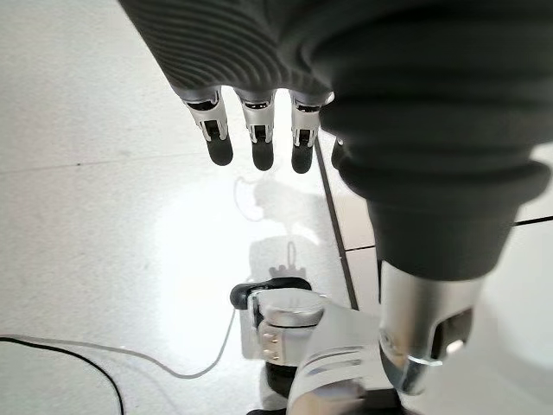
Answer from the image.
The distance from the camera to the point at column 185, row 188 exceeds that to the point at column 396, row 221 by 59.2cm.
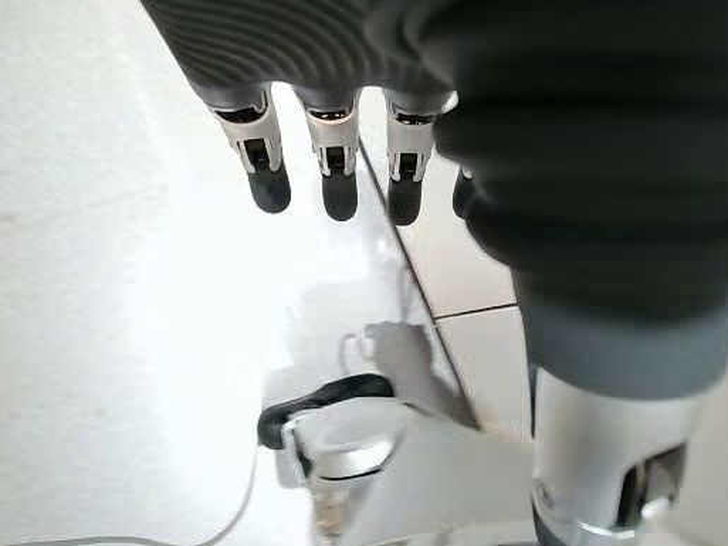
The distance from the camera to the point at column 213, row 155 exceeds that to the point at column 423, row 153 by 47.5cm.
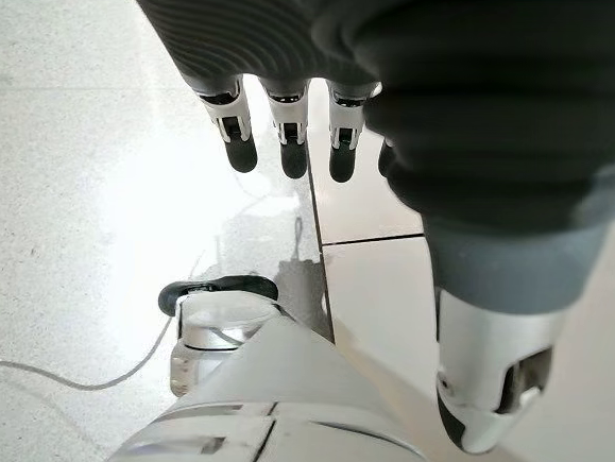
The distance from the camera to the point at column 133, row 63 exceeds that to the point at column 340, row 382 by 42.7cm.
